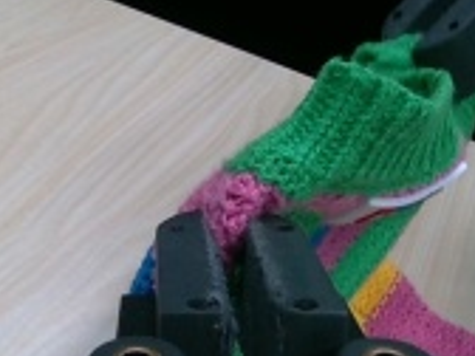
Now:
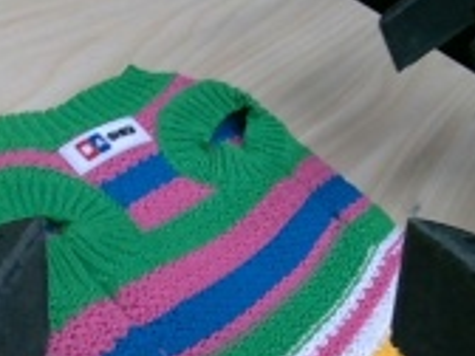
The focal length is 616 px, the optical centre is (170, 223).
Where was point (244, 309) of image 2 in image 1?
out of view
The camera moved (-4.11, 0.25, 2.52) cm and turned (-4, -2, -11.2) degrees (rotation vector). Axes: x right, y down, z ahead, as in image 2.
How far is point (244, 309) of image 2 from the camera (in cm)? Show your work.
Same point in image 1: out of view, so can't triangulate
Depth ≈ 20.5 cm
